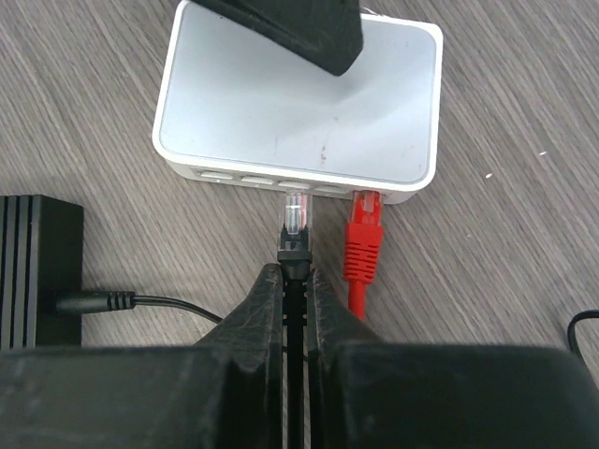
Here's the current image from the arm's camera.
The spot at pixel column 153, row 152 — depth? 0.169 m
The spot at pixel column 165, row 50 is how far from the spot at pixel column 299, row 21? 0.088 m
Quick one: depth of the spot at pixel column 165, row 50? 0.175 m
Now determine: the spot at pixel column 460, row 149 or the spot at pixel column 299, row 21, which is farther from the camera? the spot at pixel column 460, row 149
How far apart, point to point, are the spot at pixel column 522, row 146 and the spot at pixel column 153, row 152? 0.159 m
